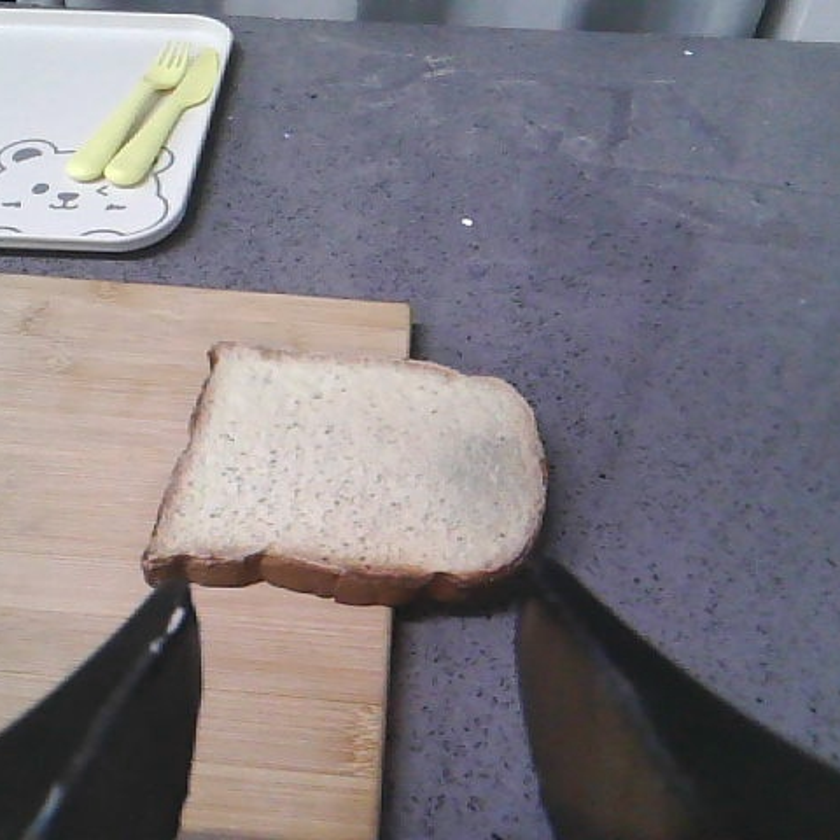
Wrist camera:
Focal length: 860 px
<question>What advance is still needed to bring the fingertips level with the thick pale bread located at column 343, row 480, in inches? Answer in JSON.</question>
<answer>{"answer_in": 7.5}</answer>
